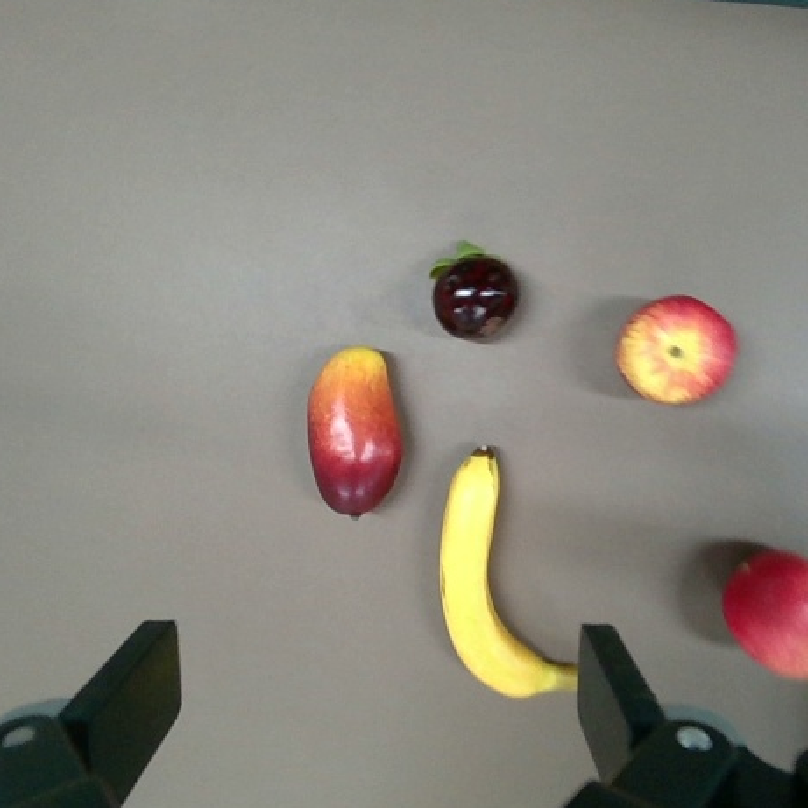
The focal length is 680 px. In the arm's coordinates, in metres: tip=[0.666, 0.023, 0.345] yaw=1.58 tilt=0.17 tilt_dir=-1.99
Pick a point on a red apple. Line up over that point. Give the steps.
Red apple: at (791, 617)
Spot straight below the gripper: (479, 479)
Error right in the image ≈ 0.196 m
Error up in the image ≈ -0.083 m
Image right, in the arm's axes = (cos(yaw), sin(yaw)) = (cos(1.58), sin(1.58)) = (-0.009, 1.000)
Image up, in the arm's axes = (-sin(yaw), cos(yaw)) = (-1.000, -0.009)
Move = error right × image right + error up × image up = 0.196 × (-0.009, 1.000) + (-0.083) × (-1.000, -0.009) = (0.081, 0.197) m
Goal = tip + move = (0.666, 0.023) + (0.081, 0.197) = (0.747, 0.220) m
Distance to move = √(0.081² + 0.197²) = 0.213 m
Already lined up (within 0.02 m)? 0.213 ≥ 0.02, so no
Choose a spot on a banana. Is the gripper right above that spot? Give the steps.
Banana: at (488, 647)
Spot straight below the gripper: (479, 479)
Error right in the image ≈ 0.003 m
Error up in the image ≈ -0.122 m
Image right, in the arm's axes = (cos(yaw), sin(yaw)) = (cos(1.58), sin(1.58)) = (-0.009, 1.000)
Image up, in the arm's axes = (-sin(yaw), cos(yaw)) = (-1.000, -0.009)
Move = error right × image right + error up × image up = 0.003 × (-0.009, 1.000) + (-0.122) × (-1.000, -0.009) = (0.122, 0.004) m
Goal = tip + move = (0.666, 0.023) + (0.122, 0.004) = (0.788, 0.027) m
Distance to move = √(0.122² + 0.004²) = 0.122 m
Lined up (within 0.02 m)? 0.122 ≥ 0.02, so no
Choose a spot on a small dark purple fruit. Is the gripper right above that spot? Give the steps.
Small dark purple fruit: at (475, 293)
Spot straight below the gripper: (479, 479)
Error right in the image ≈ 0.002 m
Error up in the image ≈ 0.129 m
Image right, in the arm's axes = (cos(yaw), sin(yaw)) = (cos(1.58), sin(1.58)) = (-0.009, 1.000)
Image up, in the arm's axes = (-sin(yaw), cos(yaw)) = (-1.000, -0.009)
Move = error right × image right + error up × image up = 0.002 × (-0.009, 1.000) + 0.129 × (-1.000, -0.009) = (-0.129, 0.001) m
Goal = tip + move = (0.666, 0.023) + (-0.129, 0.001) = (0.537, 0.024) m
Distance to move = √((-0.129)² + 0.001²) = 0.129 m
Lined up (within 0.02 m)? 0.129 ≥ 0.02, so no
